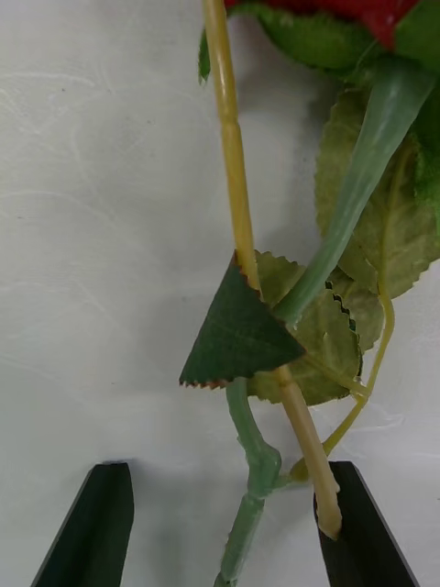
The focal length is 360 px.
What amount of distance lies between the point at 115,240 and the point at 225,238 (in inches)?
1.08

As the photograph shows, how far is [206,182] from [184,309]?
0.106 feet

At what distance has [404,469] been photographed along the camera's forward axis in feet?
0.369

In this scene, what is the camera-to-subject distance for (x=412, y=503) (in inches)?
4.52

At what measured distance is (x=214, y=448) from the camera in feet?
0.347

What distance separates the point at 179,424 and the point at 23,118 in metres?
0.086

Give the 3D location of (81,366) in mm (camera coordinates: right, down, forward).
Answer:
(-36, 19, 97)

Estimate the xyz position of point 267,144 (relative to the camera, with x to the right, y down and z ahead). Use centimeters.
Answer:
(1.3, -3.6, 8.7)

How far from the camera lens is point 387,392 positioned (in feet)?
0.349

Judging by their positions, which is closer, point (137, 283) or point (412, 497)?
point (137, 283)

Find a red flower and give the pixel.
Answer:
(367, 12)

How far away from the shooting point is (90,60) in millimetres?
78

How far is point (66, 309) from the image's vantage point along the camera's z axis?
0.093 metres

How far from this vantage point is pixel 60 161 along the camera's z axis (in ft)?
0.273

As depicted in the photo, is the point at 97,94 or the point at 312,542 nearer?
the point at 97,94

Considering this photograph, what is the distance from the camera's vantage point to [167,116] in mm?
82

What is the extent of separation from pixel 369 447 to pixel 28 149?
0.124 m

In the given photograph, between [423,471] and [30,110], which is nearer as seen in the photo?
[30,110]
